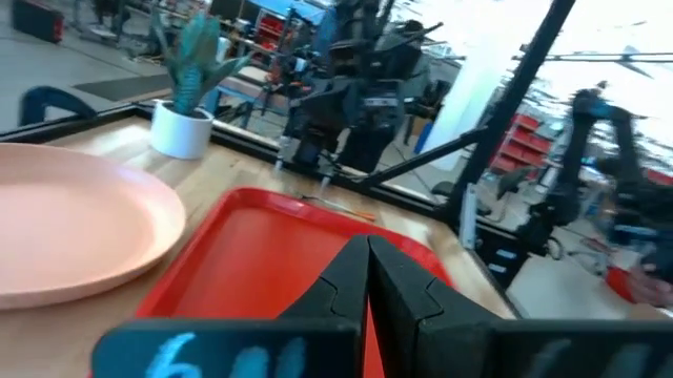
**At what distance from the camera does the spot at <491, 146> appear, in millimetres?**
752

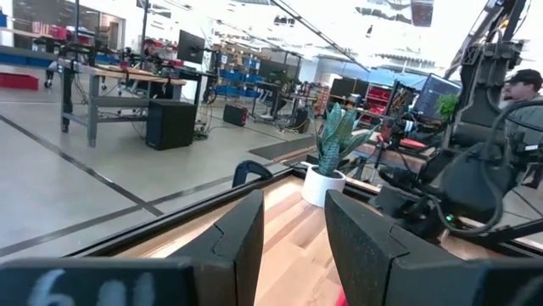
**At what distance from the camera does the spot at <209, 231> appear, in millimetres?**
69

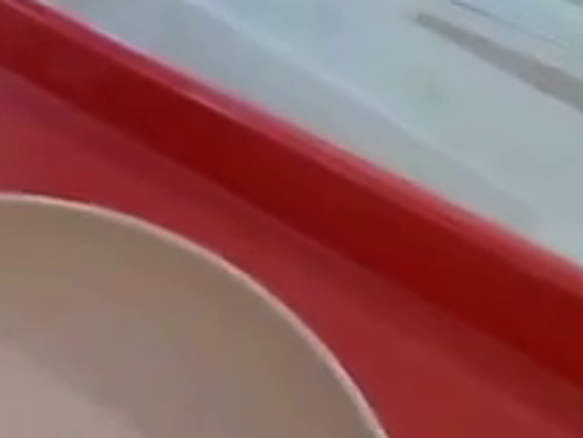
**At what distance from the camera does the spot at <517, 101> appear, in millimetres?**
332

